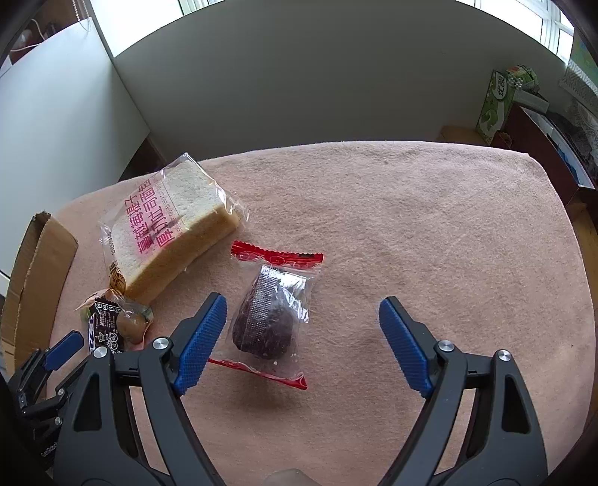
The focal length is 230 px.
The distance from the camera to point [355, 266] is 14.2cm.
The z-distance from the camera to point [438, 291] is 12.4cm.
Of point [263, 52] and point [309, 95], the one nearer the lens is point [263, 52].
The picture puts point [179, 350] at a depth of 6.7cm.
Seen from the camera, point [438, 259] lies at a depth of 13.4cm.
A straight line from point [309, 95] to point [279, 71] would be 10.8cm long.
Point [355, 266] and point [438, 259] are 5.8cm apart.
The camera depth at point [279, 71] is 48.0cm.
